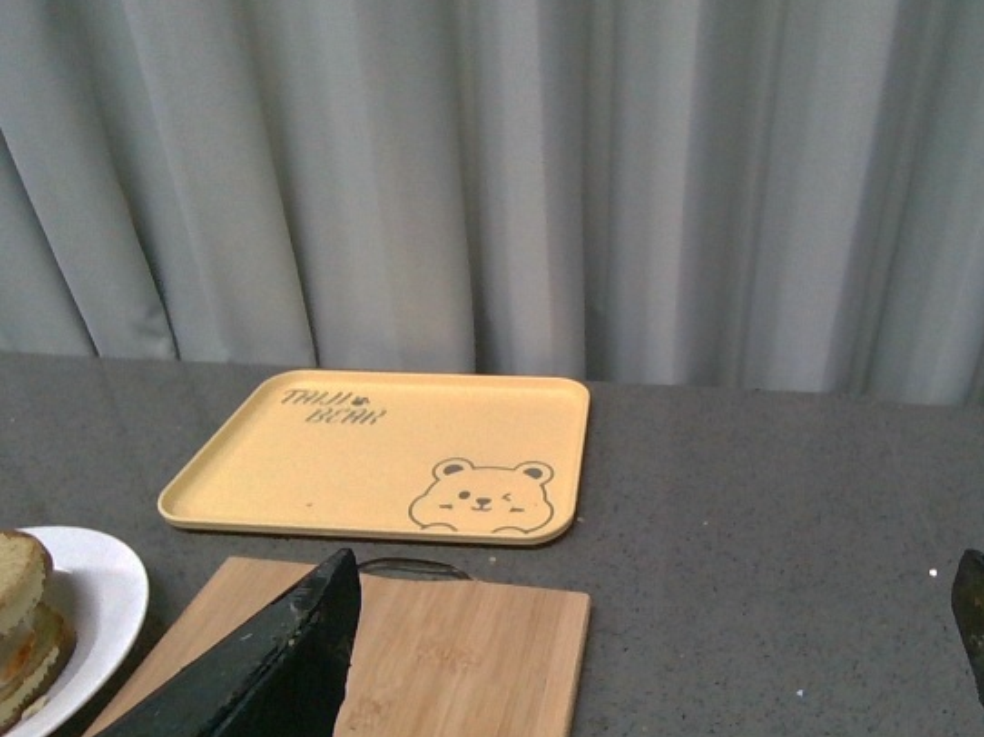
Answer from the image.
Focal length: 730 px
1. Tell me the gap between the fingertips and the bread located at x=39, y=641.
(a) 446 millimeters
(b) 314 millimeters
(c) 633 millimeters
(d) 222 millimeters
(a) 446 millimeters
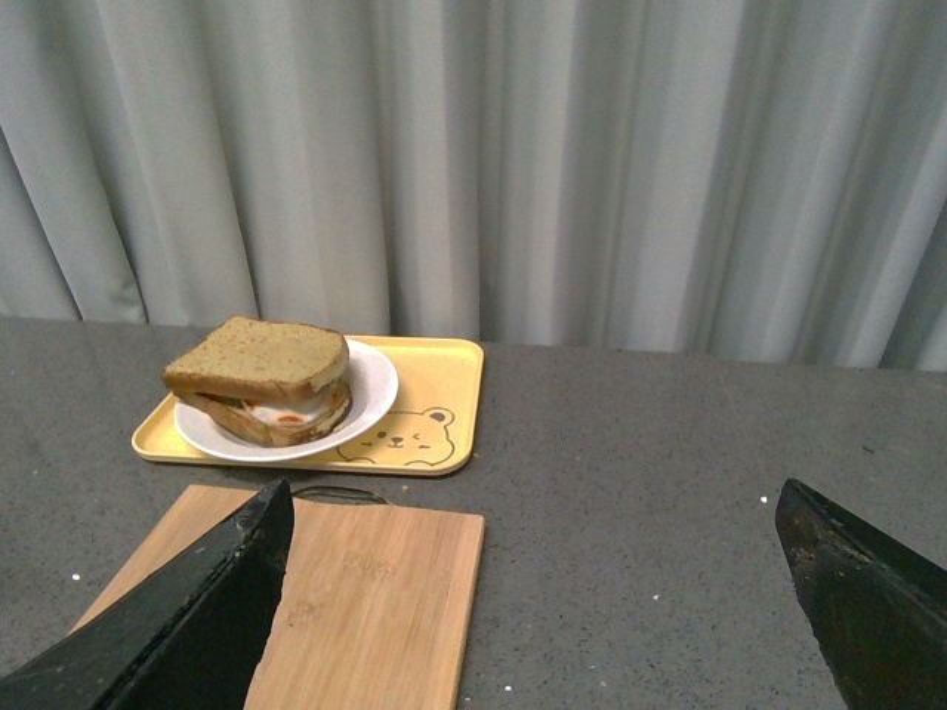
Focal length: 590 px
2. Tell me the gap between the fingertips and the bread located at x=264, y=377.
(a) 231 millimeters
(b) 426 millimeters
(b) 426 millimeters
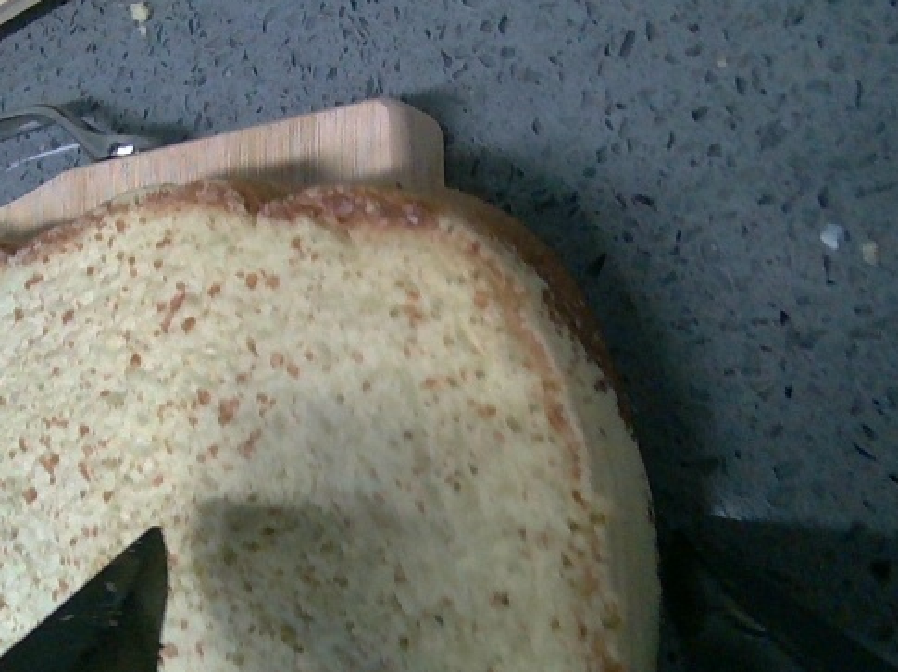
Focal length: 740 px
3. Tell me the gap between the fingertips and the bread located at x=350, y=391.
23 millimeters
